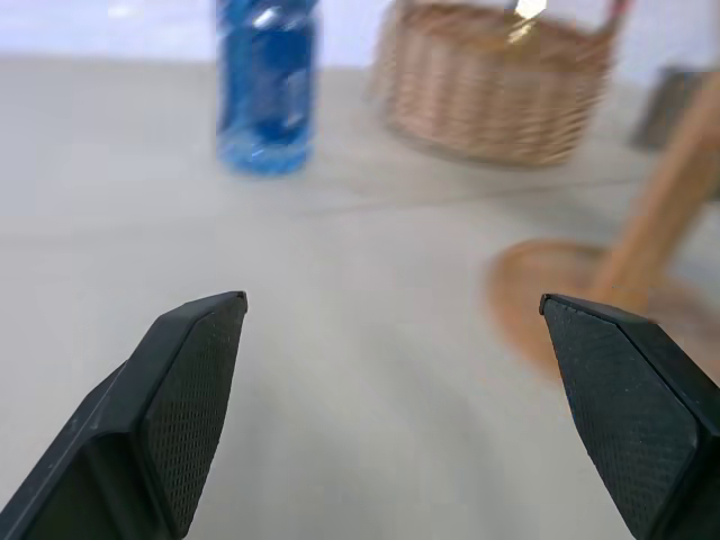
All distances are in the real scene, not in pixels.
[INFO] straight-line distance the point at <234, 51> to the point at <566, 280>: 10 in.
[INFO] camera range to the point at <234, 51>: 11 in.
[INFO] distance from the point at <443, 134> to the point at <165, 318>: 15 in.
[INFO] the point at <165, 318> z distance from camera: 3 in.
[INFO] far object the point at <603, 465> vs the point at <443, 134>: The point at <443, 134>.
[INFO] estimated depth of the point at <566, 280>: 9 in.
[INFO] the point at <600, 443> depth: 3 in.
